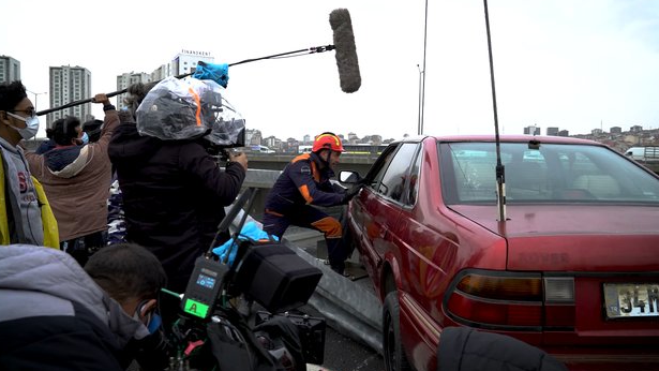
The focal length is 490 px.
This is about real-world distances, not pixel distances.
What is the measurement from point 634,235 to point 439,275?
2.70 feet

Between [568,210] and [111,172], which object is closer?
[568,210]

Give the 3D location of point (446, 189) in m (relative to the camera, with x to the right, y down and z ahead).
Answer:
(0.67, 0.02, 2.77)

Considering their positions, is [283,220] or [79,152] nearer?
[79,152]

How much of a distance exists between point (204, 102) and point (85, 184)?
93.5 inches

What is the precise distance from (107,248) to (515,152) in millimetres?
2528

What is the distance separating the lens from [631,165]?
3.18 metres

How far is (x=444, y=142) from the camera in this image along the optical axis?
3.30 m

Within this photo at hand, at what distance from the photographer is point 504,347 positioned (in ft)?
4.65

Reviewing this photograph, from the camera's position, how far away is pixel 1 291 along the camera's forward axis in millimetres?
1076

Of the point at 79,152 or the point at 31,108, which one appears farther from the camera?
the point at 79,152

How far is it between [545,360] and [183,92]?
2.01 metres

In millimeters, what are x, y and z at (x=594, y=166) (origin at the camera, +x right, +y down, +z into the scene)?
(1693, -120, 3090)

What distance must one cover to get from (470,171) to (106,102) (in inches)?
120

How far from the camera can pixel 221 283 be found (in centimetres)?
143

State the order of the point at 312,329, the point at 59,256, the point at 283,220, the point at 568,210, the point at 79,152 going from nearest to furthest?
1. the point at 59,256
2. the point at 312,329
3. the point at 568,210
4. the point at 79,152
5. the point at 283,220

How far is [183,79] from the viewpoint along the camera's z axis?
8.78 feet

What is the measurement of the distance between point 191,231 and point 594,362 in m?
1.97

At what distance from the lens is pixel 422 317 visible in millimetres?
2384

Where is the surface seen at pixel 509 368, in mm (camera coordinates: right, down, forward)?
(511, 519, 1376)

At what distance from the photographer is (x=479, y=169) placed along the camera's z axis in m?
2.99

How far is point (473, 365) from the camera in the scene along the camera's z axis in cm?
140

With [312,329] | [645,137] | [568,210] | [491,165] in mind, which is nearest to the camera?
[312,329]
